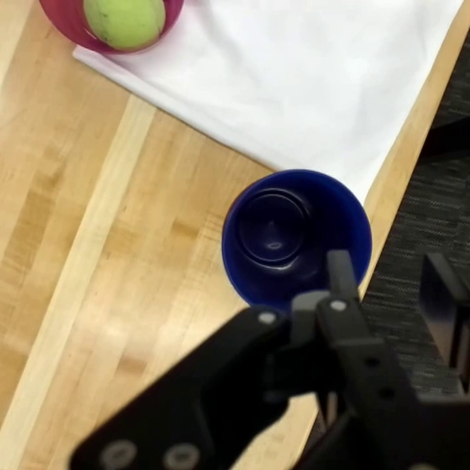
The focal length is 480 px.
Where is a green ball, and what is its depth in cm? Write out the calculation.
Position in the image: (126, 21)
Opposite edges: (88, 25), (164, 25)
Size in the image = 164 − 88 = 76 px
Real size ≈ 6.0 cm
Depth = focal length × real size ÷ size in the image = 480 × 6.0 ÷ 76 = 37.9 cm
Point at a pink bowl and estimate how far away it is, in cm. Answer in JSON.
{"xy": [62, 20], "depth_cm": 40.9}
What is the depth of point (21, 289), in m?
0.450
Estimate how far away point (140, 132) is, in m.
0.456
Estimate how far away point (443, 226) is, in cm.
162.0
